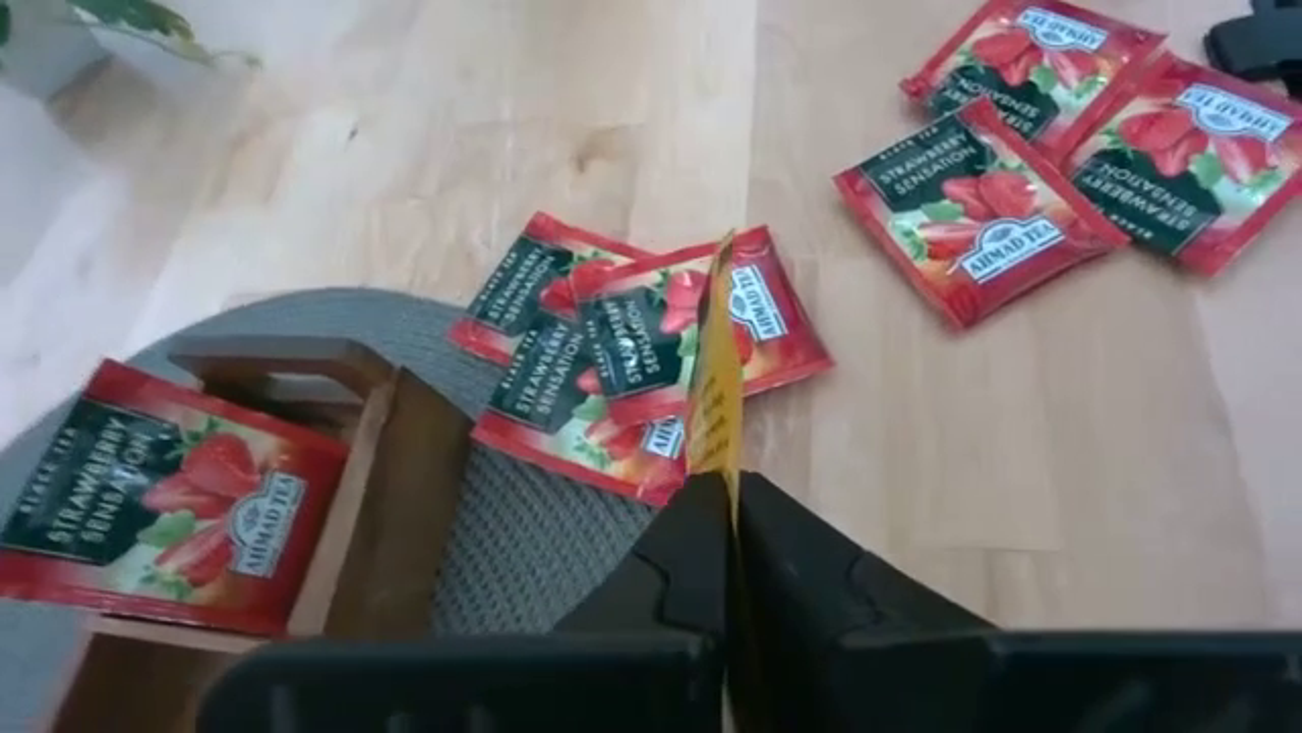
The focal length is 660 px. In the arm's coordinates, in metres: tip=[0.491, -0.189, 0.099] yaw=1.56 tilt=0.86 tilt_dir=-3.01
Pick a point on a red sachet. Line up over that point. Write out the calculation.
Red sachet: pixel (151, 499)
Where the gripper would land: (748, 593)
Error right in the picture ≈ -0.167 m
Error up in the picture ≈ 0.023 m
Picture right, in the arm's axes = (cos(yaw), sin(yaw)) = (cos(1.56), sin(1.56)) = (0.011, 1.000)
Picture up, in the arm's axes = (-sin(yaw), cos(yaw)) = (-1.000, 0.011)
Move = error right × picture right + error up × picture up = -0.167 × (0.011, 1.000) + 0.023 × (-1.000, 0.011) = (-0.025, -0.167) m
Target = tip + move = (0.491, -0.189) + (-0.025, -0.167) = (0.466, -0.356) m
Length of the move = √((-0.025)² + (-0.167)²) = 0.169 m
Lined up to begin with (within 0.02 m)? 0.169 ≥ 0.02, so no
